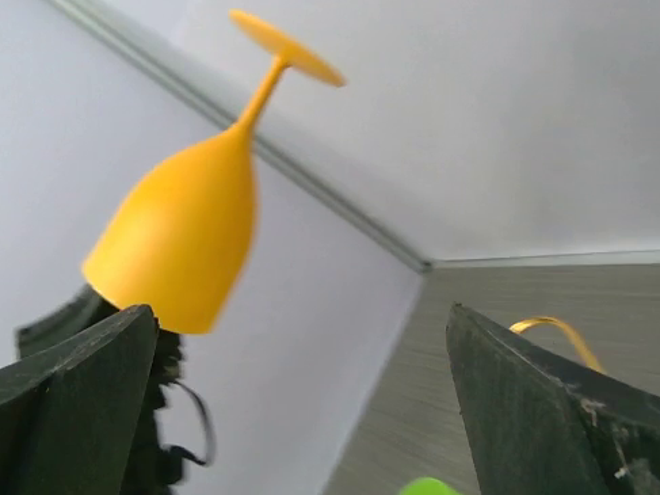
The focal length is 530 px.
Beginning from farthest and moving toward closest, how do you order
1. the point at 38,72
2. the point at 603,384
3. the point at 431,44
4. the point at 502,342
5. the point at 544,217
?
the point at 38,72 → the point at 544,217 → the point at 431,44 → the point at 502,342 → the point at 603,384

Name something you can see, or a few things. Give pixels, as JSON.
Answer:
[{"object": "wine glass", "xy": [186, 239]}]

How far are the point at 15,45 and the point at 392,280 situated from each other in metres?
0.740

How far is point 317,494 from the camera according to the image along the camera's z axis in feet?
2.915

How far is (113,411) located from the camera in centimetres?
11.6

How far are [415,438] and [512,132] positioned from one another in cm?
45.3

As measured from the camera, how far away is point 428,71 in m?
0.575

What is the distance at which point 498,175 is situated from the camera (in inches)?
26.88

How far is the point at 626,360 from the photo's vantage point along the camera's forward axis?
59.3 cm

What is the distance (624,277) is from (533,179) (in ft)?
0.533

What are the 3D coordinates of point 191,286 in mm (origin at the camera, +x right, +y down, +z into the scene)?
(-78, 22, 297)

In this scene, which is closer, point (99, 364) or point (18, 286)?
point (99, 364)

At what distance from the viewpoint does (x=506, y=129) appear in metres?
0.598

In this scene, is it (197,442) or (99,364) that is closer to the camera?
(99,364)

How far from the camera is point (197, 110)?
34.25 inches

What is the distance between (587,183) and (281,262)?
51.0 cm

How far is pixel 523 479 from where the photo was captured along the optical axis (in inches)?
3.88

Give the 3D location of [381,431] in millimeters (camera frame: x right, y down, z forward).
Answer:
(82, 295, 851)
